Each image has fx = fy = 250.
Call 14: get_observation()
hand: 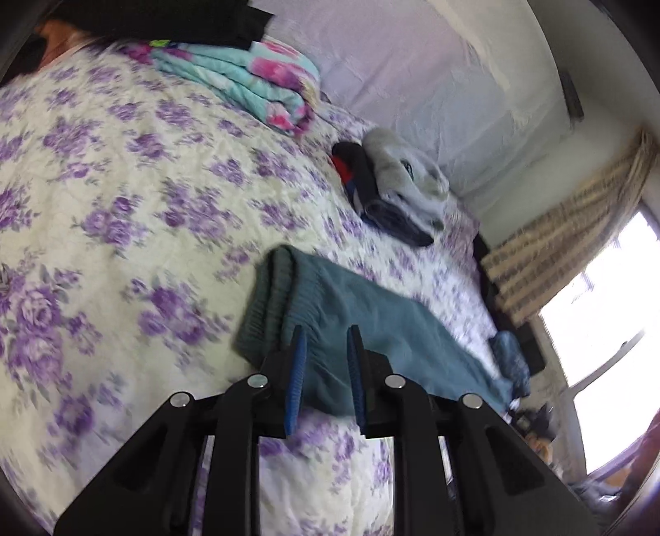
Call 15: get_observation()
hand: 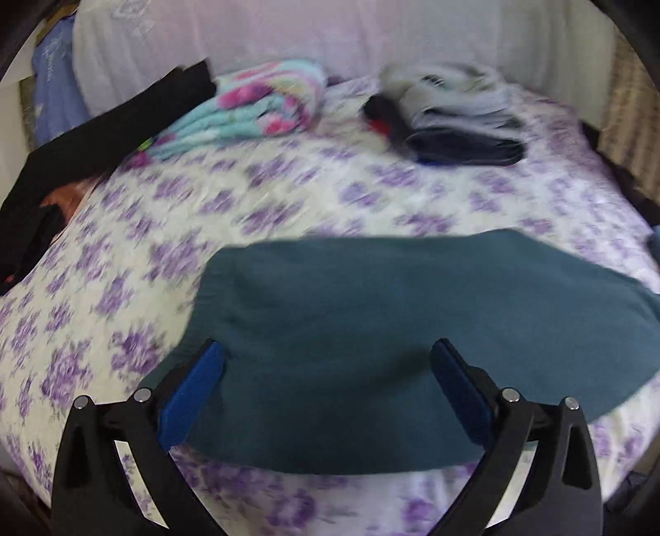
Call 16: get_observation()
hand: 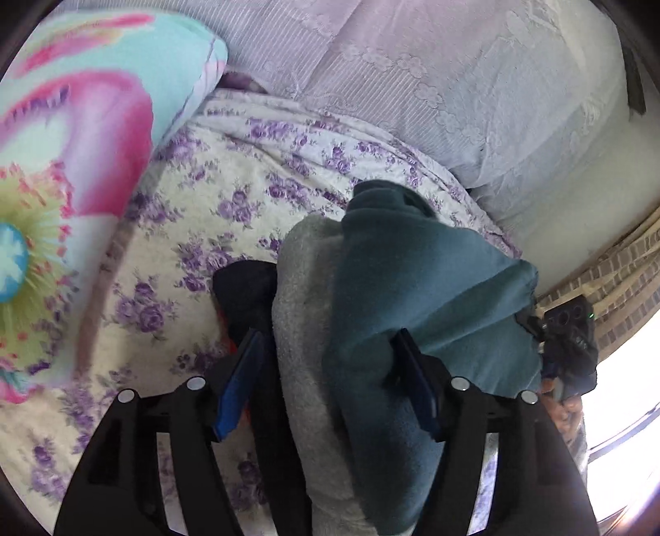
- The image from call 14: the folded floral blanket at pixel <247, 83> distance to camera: 32.9 centimetres.
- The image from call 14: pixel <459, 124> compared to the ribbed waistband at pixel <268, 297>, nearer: The ribbed waistband at pixel <268, 297>.
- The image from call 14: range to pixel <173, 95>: 24.1 centimetres.
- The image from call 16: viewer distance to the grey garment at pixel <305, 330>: 11.7 centimetres.
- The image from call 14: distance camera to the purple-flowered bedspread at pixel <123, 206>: 13.1 centimetres.
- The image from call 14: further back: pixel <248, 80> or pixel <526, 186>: Pixel <526, 186>.
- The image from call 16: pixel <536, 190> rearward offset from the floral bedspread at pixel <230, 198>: 27.3 centimetres.
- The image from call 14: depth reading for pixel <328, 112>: 67.4 centimetres.
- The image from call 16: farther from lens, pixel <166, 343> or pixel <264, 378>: Pixel <166, 343>.
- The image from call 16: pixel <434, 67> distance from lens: 28.0 centimetres.
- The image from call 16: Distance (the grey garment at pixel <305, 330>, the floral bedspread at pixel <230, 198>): 19.9 centimetres.
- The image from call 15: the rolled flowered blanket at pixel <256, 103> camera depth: 35.2 centimetres.
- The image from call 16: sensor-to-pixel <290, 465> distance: 10.2 centimetres.
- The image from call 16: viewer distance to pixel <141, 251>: 17.0 centimetres.
